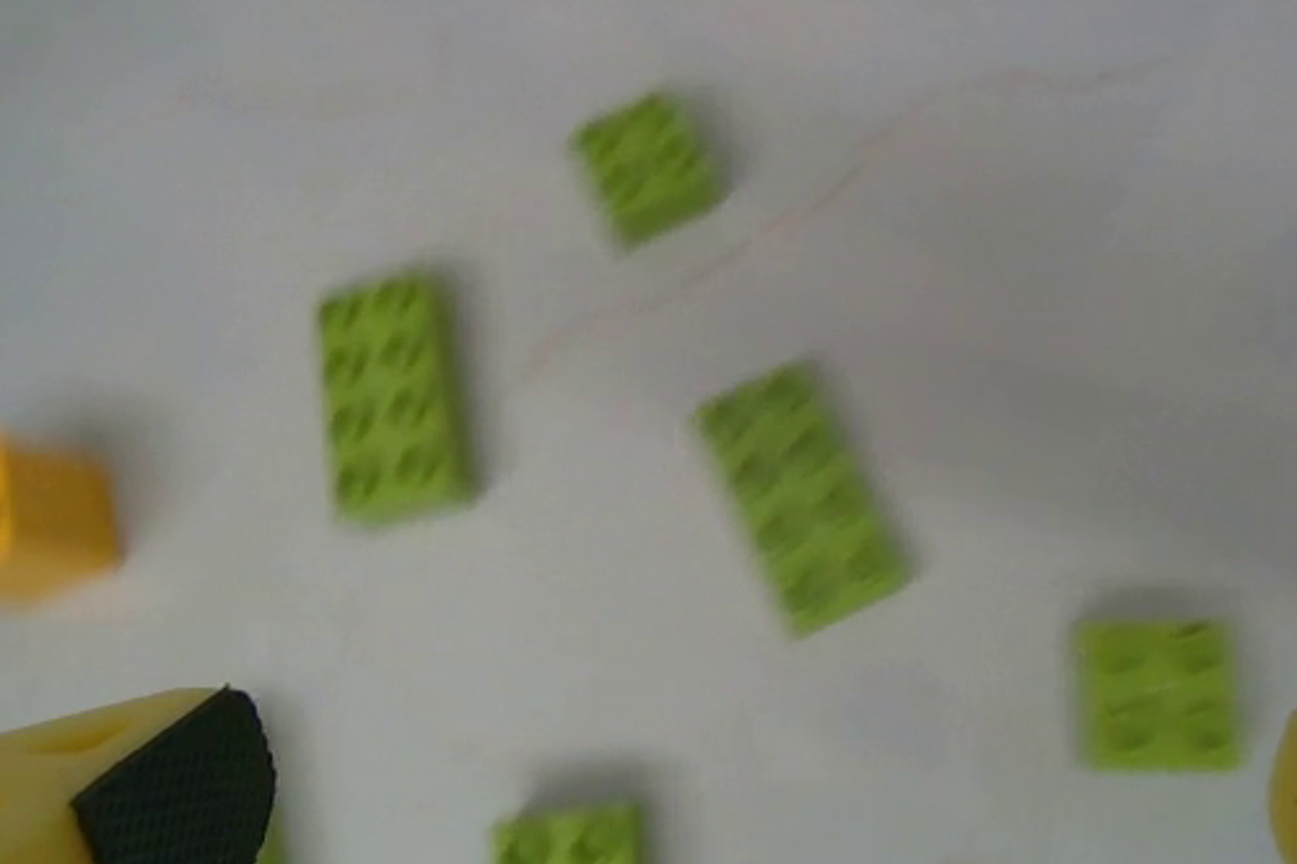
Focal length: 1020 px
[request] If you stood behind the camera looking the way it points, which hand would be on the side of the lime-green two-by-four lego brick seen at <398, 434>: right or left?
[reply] Left.
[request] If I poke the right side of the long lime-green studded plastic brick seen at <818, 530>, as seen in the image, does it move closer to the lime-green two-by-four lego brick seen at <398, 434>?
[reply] Yes.
